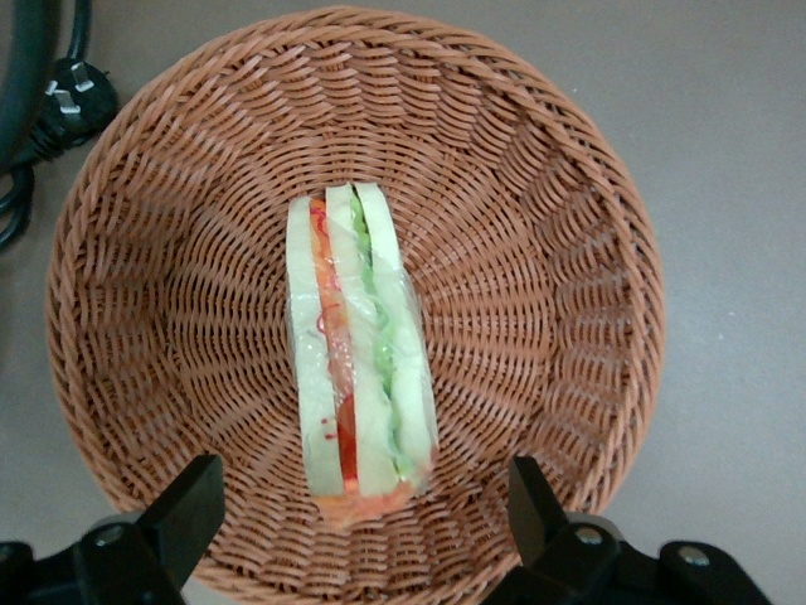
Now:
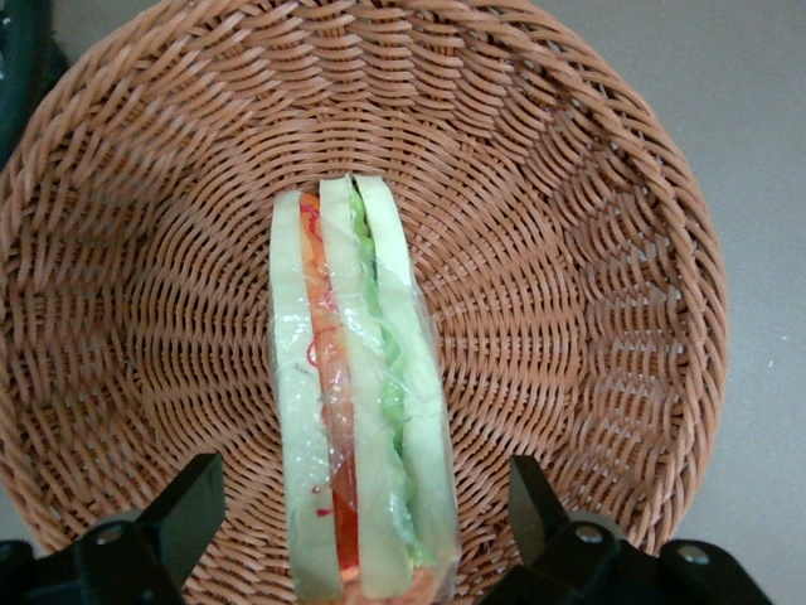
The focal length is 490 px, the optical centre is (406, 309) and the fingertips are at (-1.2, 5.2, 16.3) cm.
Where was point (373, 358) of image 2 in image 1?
[368, 325]
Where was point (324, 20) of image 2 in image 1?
[326, 59]
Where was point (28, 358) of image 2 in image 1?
[91, 339]
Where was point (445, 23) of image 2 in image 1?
[423, 58]
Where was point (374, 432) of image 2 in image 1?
[368, 379]
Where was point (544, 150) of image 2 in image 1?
[512, 158]
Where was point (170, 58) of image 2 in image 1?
[204, 93]
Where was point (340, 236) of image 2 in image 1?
[343, 232]
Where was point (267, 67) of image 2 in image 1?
[281, 96]
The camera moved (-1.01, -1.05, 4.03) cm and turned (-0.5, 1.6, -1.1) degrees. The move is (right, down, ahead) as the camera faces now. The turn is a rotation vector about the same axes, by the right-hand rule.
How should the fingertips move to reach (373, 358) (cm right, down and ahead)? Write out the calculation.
Match in image 1: (368, 325)
Lens distortion: small
With the camera's turn undone = (368, 325) rotated by (0.5, -1.6, 1.1) degrees = (354, 320)
Shift in y = 320 - 358 = -38 px
Pixels from centre = 320 - 309 = 11 px
Depth = (focal length * move down - pixels from centre * move ahead) / shift = (490 * (-1.05) - 11 * 4.03) / (-38) = (-514.5 - 44.33) / (-38) = -558.83 / (-38) = 14.7 cm
Right of the camera = (x - centre x) * depth / focal length = (373 - 406) * 14.7 / 490 = -1.0 cm
Down from the camera = (y - centre y) * depth / focal length = (358 - 309) * 14.7 / 490 = 1.5 cm
From the fingertips = (right, down, depth) - fingertips = (-1.0, 1.5, 14.7) - (-1.2, 5.2, 16.3) = (0.2, -3.7, -1.6) cm
If I closed now, would that point be between the fingertips? no
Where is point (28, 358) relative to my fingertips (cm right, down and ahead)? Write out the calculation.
Match in image 1: (91, 339)
Lens distortion: small
With the camera's turn undone = (91, 339) rotated by (0.5, -1.6, 1.1) degrees = (71, 329)
Shift in x = 71 - 28 = 43 px
Pixels from centre = 71 - 406 = -335 px
Depth = (focal length * move right - pixels from centre * move ahead) / shift = (490 * (-1.01) - (-335) * 4.03) / 43 = (-494.9 - (-1350.05)) / 43 = 855.15 / 43 = 19.9 cm
Right of the camera = (x - centre x) * depth / focal length = (28 - 406) * 19.9 / 490 = -15.4 cm
Down from the camera = (y - centre y) * depth / focal length = (358 - 309) * 19.9 / 490 = 2.0 cm
From the fingertips = (right, down, depth) - fingertips = (-15.4, 2.0, 19.9) - (-1.2, 5.2, 16.3) = (-14.2, -3.2, 3.6) cm
If I closed now, would that point be between the fingertips? no
